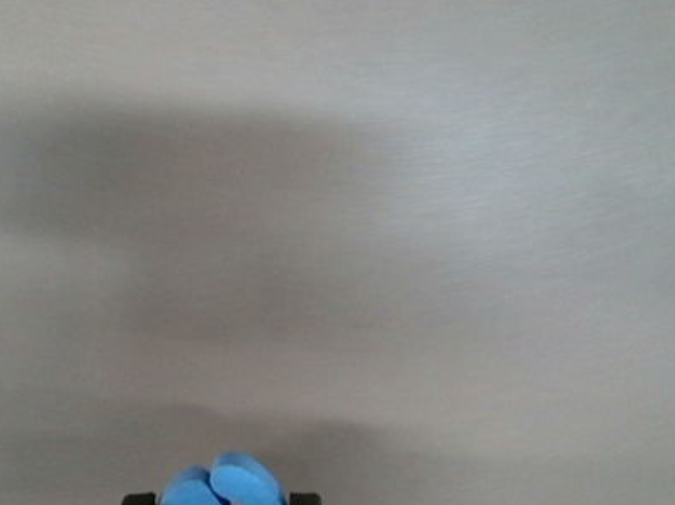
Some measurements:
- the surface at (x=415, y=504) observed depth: 18.9 cm.
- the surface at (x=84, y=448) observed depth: 18.0 cm.
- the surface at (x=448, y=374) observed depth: 18.5 cm.
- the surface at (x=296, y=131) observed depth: 17.4 cm.
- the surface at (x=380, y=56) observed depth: 17.3 cm.
